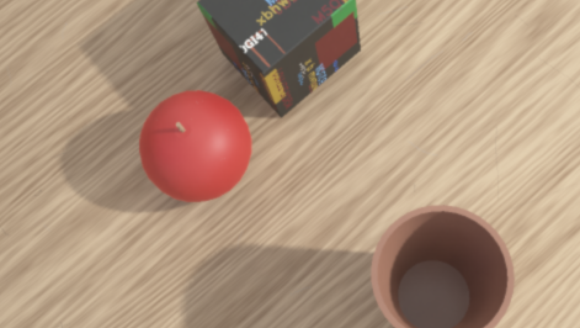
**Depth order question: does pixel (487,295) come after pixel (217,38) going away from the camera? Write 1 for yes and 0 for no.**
0

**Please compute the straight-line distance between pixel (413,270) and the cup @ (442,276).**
1.7 centimeters.

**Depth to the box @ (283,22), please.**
43.7 centimeters.

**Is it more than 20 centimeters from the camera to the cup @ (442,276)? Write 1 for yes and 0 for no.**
1

